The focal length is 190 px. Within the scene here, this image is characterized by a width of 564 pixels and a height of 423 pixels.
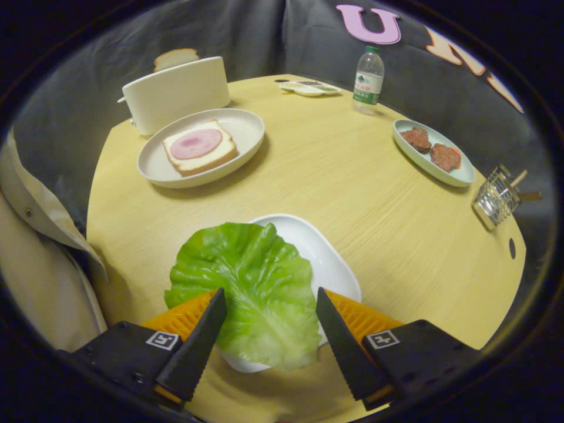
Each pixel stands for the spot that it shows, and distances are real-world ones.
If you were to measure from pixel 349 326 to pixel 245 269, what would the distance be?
3.77 inches

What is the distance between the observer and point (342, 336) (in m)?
0.08

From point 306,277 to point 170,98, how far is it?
42.0 cm

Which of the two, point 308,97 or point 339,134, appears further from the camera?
point 308,97

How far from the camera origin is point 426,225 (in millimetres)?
198

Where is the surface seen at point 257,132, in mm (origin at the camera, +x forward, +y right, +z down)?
(276, -38, -142)

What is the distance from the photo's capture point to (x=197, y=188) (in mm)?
233

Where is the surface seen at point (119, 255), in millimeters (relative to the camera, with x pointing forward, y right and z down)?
(173, -206, 61)

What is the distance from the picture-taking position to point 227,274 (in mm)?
147

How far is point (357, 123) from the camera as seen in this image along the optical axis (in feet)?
1.13

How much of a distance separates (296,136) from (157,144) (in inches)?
9.52

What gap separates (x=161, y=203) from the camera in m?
0.22

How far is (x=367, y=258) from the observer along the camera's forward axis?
0.594ft

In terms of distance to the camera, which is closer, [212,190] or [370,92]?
[212,190]

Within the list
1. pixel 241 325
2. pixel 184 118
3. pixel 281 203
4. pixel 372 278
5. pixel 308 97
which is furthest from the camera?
pixel 308 97

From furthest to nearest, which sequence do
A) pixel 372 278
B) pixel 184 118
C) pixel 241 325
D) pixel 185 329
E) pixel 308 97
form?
pixel 308 97, pixel 184 118, pixel 372 278, pixel 241 325, pixel 185 329

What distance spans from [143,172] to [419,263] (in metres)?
0.38

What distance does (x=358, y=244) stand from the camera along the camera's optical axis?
0.626ft

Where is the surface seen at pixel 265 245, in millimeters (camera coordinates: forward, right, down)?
(161, -14, 33)

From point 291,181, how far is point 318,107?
0.29 m

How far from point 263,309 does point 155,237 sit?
0.16 meters

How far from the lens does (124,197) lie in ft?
0.75

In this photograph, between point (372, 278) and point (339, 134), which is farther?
point (339, 134)
